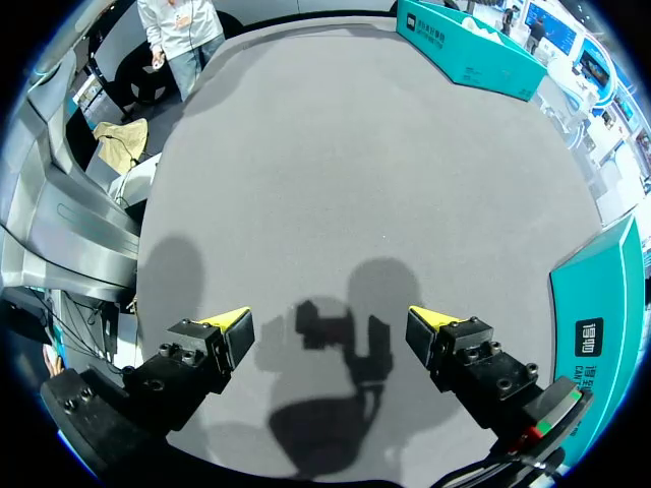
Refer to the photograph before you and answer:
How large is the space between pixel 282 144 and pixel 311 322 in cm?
23.3

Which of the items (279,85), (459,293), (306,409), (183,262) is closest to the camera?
(306,409)

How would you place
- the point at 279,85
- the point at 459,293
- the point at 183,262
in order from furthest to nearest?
1. the point at 279,85
2. the point at 183,262
3. the point at 459,293

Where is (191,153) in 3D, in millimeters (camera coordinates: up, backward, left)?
(140, -297, 238)

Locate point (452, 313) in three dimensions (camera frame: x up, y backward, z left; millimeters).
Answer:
(-85, -192, -130)

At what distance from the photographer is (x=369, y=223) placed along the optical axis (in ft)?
0.76

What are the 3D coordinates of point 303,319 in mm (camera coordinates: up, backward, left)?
(-86, -204, 27)

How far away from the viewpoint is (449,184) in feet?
0.79

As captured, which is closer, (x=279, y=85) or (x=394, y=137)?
(x=394, y=137)

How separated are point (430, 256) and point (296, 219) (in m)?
0.15

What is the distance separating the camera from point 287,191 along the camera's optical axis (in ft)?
0.83

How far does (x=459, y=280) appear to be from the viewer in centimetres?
20.3

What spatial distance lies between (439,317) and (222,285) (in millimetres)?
221

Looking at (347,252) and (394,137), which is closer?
(347,252)

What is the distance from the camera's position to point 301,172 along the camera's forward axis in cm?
26.1

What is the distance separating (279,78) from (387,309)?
45.0 cm

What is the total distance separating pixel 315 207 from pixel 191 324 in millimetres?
190

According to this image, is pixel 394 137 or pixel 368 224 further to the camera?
pixel 394 137

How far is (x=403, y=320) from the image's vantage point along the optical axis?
0.20m

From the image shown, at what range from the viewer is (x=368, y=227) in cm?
23.1

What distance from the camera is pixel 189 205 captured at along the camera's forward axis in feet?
0.85

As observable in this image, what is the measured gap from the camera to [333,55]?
375mm

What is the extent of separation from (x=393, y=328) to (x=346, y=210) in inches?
5.37
